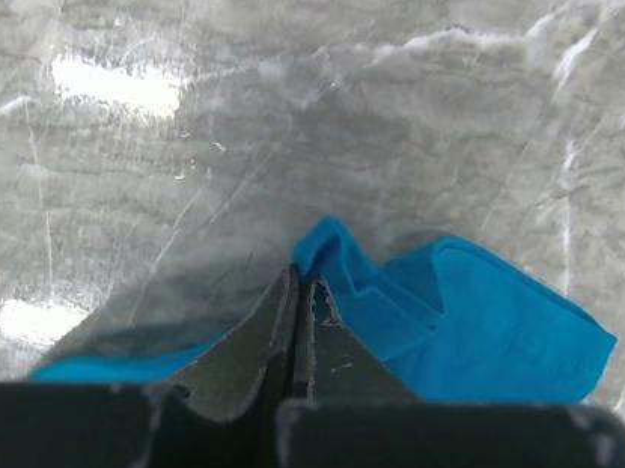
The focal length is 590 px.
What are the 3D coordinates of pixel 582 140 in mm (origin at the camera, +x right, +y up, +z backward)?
(93, 32, -200)

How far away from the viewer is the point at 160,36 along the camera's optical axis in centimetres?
17.4

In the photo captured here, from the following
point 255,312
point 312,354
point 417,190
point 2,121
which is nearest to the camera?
point 312,354

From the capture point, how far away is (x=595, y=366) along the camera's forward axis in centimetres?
20.3

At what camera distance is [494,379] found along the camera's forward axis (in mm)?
204

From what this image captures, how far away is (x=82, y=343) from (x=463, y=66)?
15.1 cm

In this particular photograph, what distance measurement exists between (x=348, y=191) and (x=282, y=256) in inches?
1.18

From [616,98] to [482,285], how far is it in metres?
0.080

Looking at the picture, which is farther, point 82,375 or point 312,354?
point 82,375

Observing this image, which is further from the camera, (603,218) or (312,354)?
(603,218)

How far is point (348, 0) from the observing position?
0.590 feet

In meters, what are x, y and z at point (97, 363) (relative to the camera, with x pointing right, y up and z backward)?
(-0.068, -0.041, -0.188)

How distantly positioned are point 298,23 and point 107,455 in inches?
6.53

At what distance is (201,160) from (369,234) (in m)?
0.059

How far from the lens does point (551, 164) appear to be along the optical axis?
0.200m

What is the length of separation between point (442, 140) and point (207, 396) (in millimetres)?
140

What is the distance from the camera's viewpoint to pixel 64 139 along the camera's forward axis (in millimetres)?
176

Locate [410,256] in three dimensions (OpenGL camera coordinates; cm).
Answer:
(3.3, -0.7, -19.5)

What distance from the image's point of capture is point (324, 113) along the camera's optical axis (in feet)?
0.609

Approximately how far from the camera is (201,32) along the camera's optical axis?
0.176 meters

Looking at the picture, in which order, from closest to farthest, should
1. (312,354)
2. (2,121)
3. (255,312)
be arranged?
(312,354)
(255,312)
(2,121)

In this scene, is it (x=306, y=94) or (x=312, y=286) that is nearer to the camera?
(x=312, y=286)

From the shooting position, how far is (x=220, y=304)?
0.193 meters
